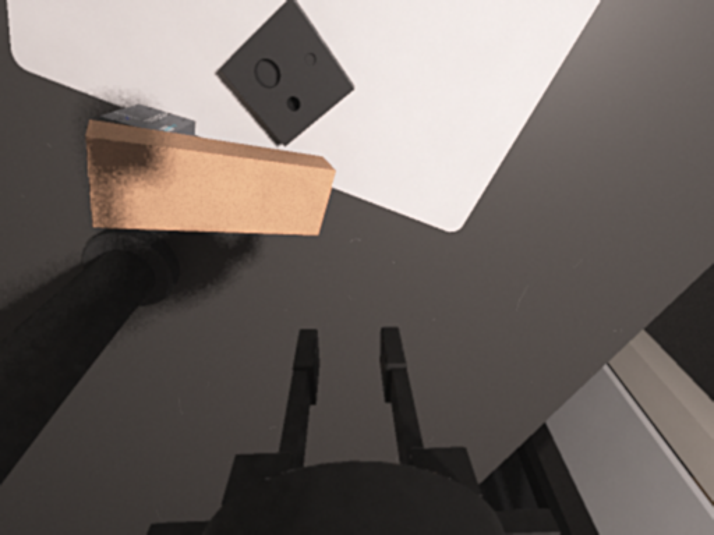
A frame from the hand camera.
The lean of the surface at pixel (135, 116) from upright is 0°.
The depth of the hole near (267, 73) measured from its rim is 1.1 cm.
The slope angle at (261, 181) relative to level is 26°.
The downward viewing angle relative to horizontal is 58°.
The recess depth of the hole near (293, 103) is 2.0 cm.
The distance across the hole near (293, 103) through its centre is 1.1 cm.
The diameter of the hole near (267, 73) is 2.0 cm.
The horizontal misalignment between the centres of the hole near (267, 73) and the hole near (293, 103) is 2.8 cm.
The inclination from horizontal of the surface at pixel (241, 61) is 0°.
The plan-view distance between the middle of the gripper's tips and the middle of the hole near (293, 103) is 7.7 cm.
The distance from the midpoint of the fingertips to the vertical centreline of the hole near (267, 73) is 10.4 cm.
